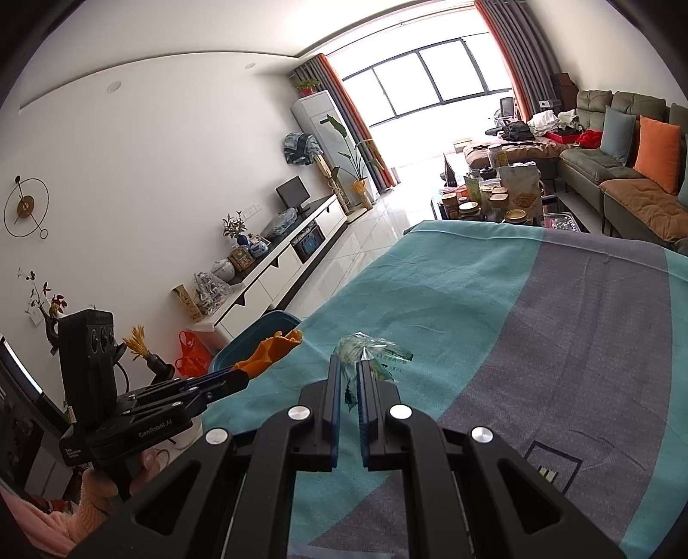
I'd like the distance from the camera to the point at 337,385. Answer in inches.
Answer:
3.7 in
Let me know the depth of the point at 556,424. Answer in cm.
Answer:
11.2 cm
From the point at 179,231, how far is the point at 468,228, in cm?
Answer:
194.7 cm
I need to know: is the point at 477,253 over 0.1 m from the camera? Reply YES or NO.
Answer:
YES
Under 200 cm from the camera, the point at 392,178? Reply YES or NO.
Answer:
NO
